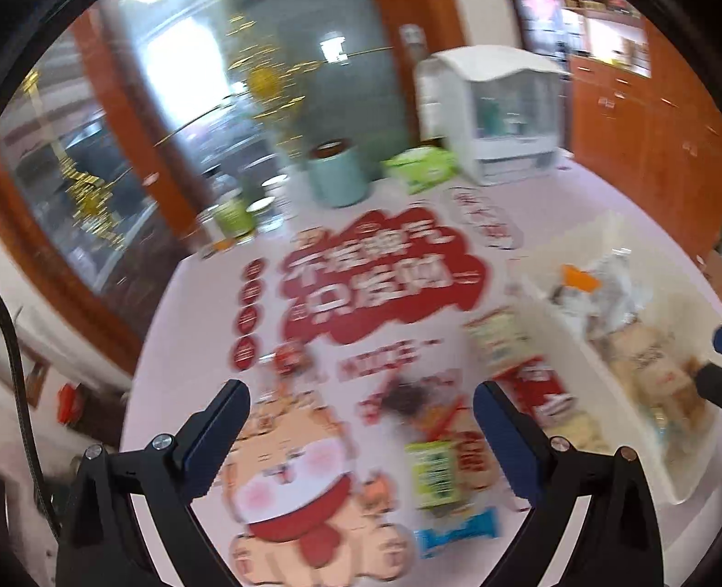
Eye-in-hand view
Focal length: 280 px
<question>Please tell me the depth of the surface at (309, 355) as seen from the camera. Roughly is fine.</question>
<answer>Approximately 37 cm</answer>
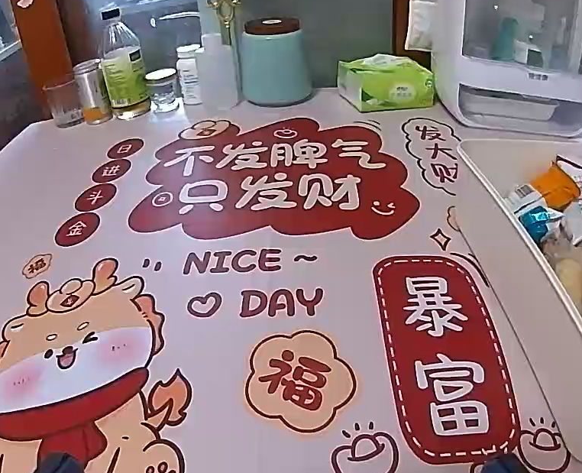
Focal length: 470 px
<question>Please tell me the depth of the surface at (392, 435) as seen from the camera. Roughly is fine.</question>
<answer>Approximately 29 cm</answer>
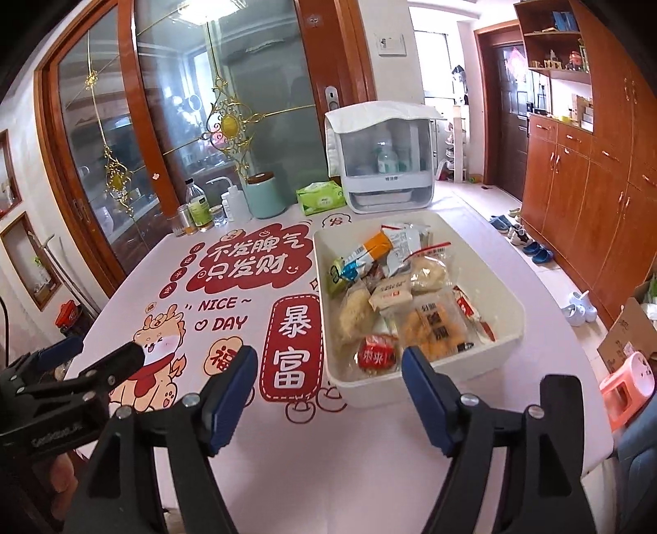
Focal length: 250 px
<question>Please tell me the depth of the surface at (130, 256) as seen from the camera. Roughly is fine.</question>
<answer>Approximately 132 cm</answer>
